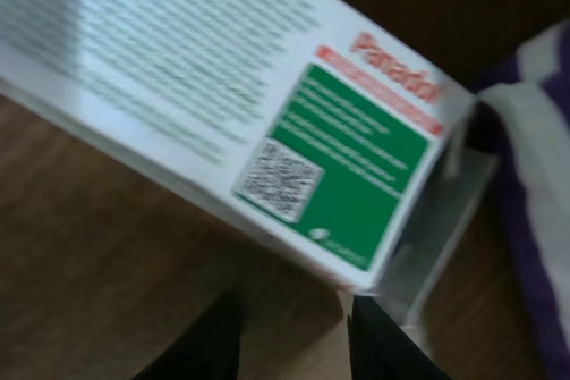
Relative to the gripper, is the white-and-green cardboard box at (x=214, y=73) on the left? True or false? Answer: True.
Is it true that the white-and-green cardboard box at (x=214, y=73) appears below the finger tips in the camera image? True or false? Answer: False.
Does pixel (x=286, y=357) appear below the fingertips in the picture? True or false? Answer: True.
